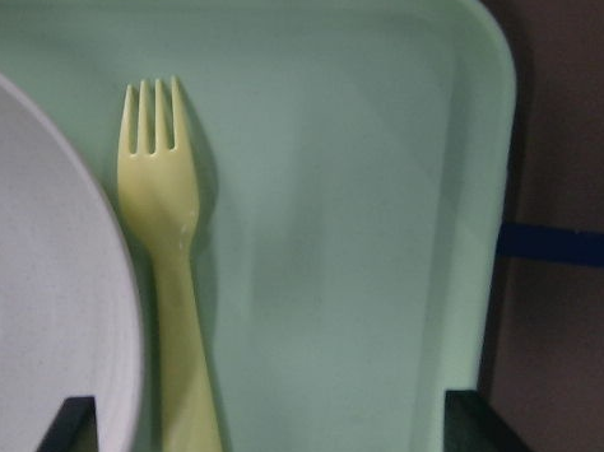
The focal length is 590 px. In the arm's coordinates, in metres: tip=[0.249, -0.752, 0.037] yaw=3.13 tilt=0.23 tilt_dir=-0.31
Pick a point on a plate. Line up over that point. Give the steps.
Plate: at (29, 317)
Going straight down, the gripper lands at: (281, 373)
Offset right in the picture ~ -0.083 m
Offset up in the picture ~ 0.017 m
Picture right, in the arm's axes = (cos(yaw), sin(yaw)) = (cos(3.13), sin(3.13)) = (-1.000, 0.012)
Picture up, in the arm's axes = (-sin(yaw), cos(yaw)) = (-0.012, -1.000)
Move = offset right * picture right + offset up * picture up = -0.083 * (-1.000, 0.012) + 0.017 * (-0.012, -1.000) = (0.083, -0.018) m
Goal = tip + move = (0.249, -0.752) + (0.083, -0.018) = (0.332, -0.770) m
Distance to move = sqrt(0.083**2 + (-0.018)**2) = 0.085 m
Lined up before the move (within 0.02 m)? 0.085 >= 0.02, so no
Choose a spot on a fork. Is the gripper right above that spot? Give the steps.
Fork: at (159, 203)
Going straight down, the gripper lands at: (281, 373)
Offset right in the picture ~ -0.036 m
Offset up in the picture ~ 0.056 m
Picture right, in the arm's axes = (cos(yaw), sin(yaw)) = (cos(3.13), sin(3.13)) = (-1.000, 0.012)
Picture up, in the arm's axes = (-sin(yaw), cos(yaw)) = (-0.012, -1.000)
Move = offset right * picture right + offset up * picture up = -0.036 * (-1.000, 0.012) + 0.056 * (-0.012, -1.000) = (0.035, -0.056) m
Goal = tip + move = (0.249, -0.752) + (0.035, -0.056) = (0.284, -0.808) m
Distance to move = sqrt(0.035**2 + (-0.056)**2) = 0.066 m
Lined up (within 0.02 m)? 0.066 >= 0.02, so no
